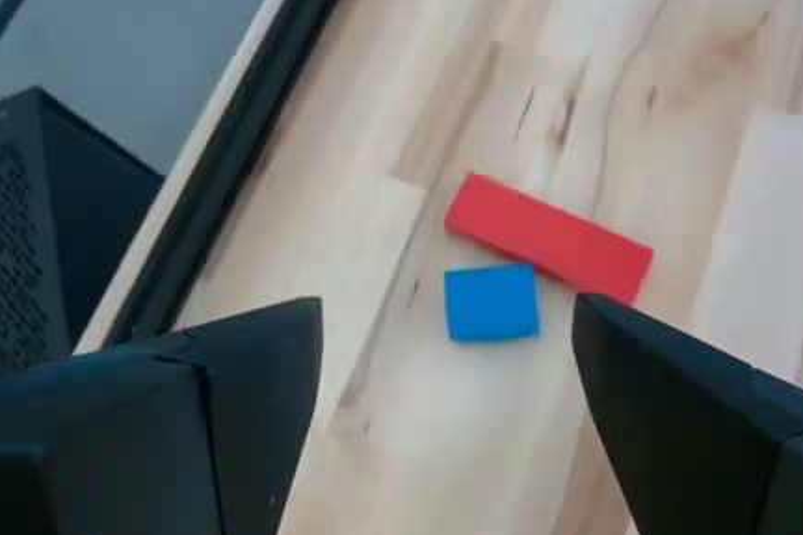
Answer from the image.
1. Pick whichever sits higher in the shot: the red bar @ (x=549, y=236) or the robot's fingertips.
the red bar @ (x=549, y=236)
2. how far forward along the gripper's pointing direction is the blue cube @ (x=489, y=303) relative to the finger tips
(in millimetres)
136
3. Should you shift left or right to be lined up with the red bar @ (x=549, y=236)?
right
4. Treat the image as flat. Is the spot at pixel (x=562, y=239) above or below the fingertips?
above
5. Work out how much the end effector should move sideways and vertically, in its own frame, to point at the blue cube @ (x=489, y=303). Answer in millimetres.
right by 32, down by 68
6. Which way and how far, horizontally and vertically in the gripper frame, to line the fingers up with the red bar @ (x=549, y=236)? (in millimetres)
right by 61, down by 45
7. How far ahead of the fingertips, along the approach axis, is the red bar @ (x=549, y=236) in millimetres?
156
